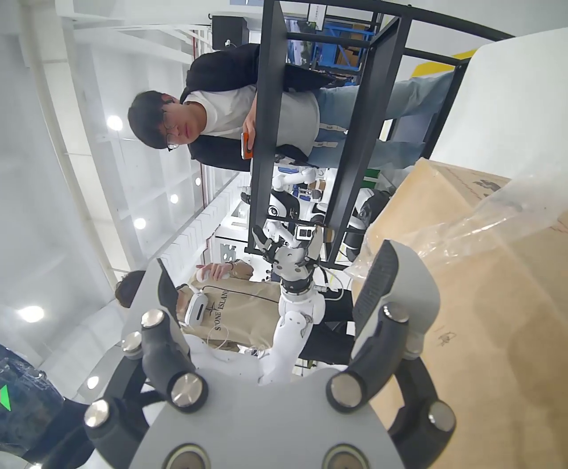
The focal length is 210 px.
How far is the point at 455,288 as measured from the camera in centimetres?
14.1

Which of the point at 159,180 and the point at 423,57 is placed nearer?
the point at 423,57

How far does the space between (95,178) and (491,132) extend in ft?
14.019

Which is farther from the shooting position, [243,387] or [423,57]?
[423,57]

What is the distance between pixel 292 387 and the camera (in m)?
0.061

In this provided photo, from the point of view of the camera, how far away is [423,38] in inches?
56.16

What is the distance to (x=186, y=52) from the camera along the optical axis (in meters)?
3.862

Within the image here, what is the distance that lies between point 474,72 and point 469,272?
1.464 ft

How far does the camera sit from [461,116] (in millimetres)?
368

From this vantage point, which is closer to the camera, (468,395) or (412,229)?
(468,395)

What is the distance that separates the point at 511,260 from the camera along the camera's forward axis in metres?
0.108

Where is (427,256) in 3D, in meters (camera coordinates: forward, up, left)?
(0.177, -0.017, -0.127)

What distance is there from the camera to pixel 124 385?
0.068m

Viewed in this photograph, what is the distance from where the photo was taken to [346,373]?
6.1 cm

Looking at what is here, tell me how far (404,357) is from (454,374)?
0.299 ft

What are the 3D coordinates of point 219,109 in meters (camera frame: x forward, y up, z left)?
(0.774, 0.475, 0.217)

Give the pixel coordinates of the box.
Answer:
(489,310)

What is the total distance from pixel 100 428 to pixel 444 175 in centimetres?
25.6
